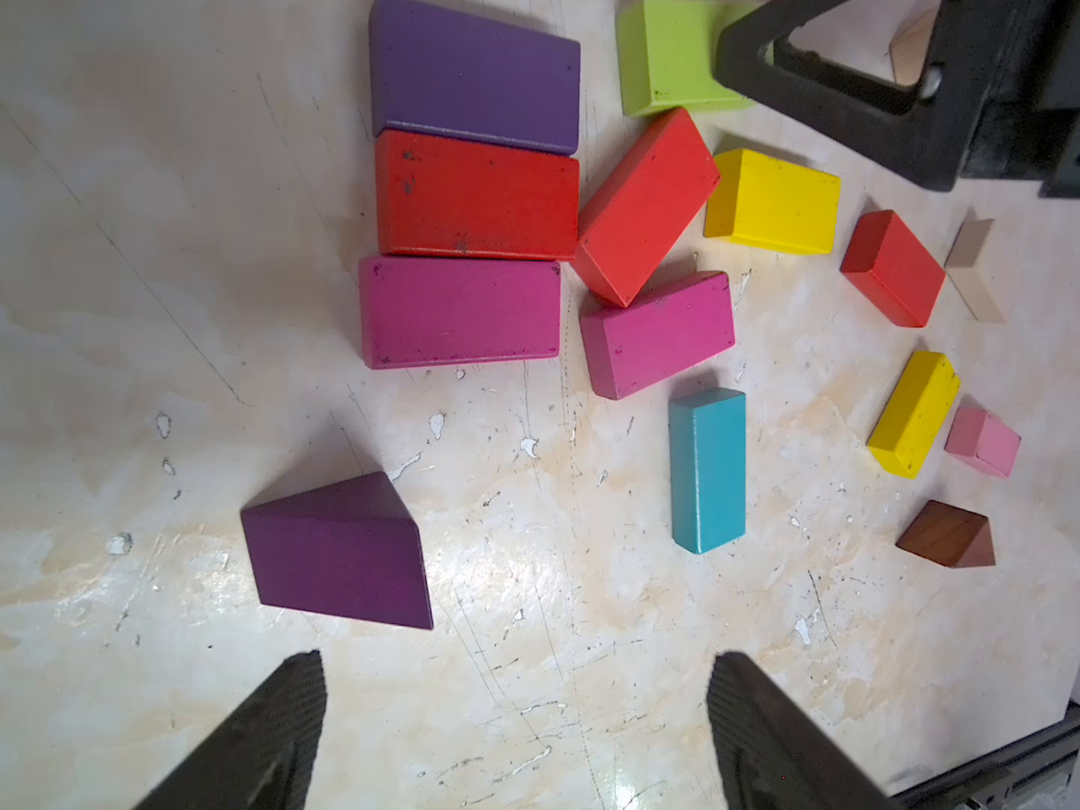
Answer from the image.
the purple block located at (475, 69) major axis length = 6.2 centimeters
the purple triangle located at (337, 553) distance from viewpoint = 13.3 centimeters
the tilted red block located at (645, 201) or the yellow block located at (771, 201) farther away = the yellow block
